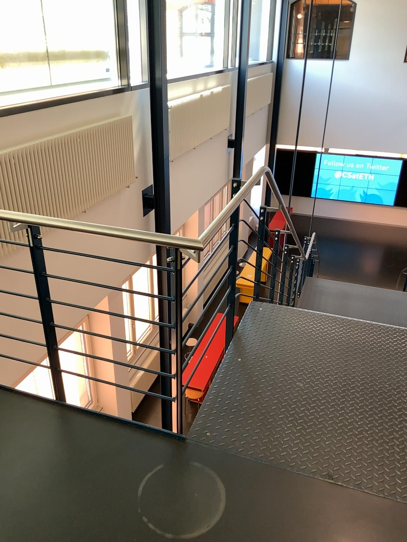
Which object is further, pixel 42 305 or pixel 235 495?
pixel 42 305

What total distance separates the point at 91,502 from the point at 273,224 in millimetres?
2667

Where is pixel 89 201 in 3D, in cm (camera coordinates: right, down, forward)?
(-111, -63, 441)

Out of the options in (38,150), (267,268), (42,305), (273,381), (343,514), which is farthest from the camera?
(267,268)

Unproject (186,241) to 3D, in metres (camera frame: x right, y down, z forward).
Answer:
(-0.06, -0.09, 1.62)

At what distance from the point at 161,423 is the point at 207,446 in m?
0.24

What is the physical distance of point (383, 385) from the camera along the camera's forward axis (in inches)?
92.8

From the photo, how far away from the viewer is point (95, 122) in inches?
173

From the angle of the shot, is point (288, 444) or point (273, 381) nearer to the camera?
point (288, 444)

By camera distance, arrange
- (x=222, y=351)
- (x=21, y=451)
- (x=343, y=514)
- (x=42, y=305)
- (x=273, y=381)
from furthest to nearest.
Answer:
(x=222, y=351) > (x=273, y=381) > (x=42, y=305) > (x=21, y=451) > (x=343, y=514)

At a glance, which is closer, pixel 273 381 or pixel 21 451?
pixel 21 451

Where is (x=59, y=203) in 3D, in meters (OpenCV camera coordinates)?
(-1.25, -0.54, 3.92)

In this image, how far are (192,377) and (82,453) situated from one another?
0.59 meters

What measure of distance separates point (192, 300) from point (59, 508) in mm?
945

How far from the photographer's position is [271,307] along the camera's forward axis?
9.84ft

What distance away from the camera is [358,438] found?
80.5 inches

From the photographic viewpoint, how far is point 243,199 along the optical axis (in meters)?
2.59

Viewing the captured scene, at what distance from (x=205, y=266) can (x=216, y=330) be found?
47 centimetres

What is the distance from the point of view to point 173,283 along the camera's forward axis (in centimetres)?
180

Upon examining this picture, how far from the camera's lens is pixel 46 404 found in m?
2.21

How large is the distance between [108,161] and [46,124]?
999 mm

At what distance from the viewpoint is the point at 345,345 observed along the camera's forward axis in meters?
2.68

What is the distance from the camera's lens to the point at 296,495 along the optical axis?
178cm
